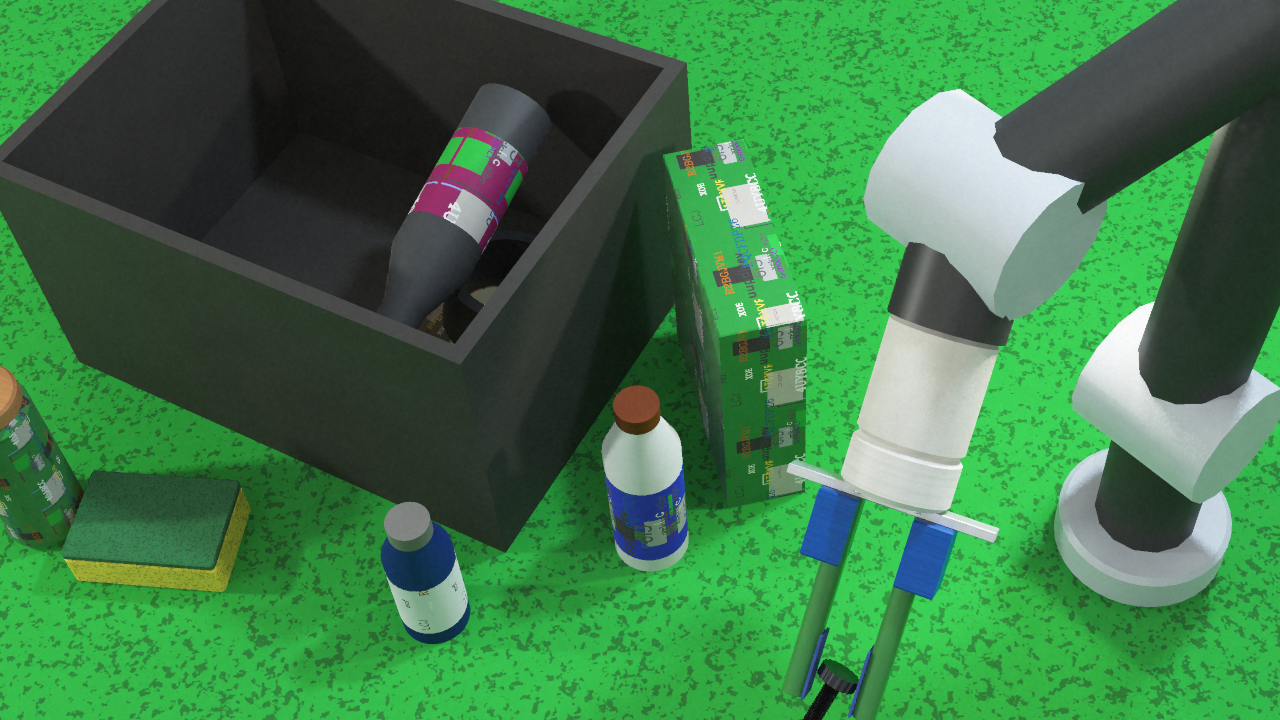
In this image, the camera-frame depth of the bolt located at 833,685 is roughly 0.978 m.
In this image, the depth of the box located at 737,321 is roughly 1.105 m.
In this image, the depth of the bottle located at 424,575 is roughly 1.135 m.
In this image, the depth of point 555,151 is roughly 1.359 m.
